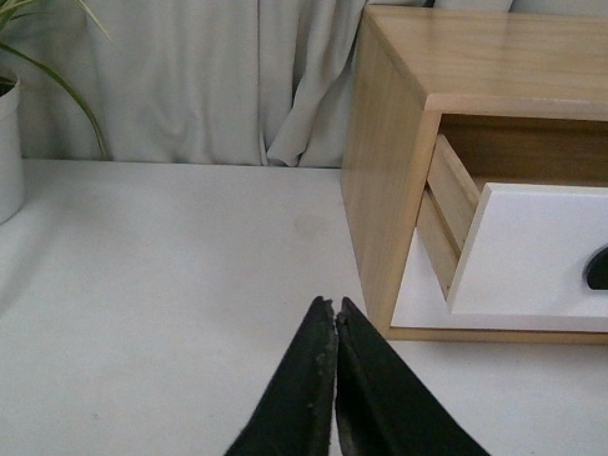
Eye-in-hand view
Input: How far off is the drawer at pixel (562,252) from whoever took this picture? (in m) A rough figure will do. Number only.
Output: 0.25
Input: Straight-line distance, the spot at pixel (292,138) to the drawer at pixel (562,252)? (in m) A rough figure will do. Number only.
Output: 0.40
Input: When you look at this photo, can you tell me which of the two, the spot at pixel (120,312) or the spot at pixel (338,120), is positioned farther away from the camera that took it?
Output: spot at pixel (338,120)
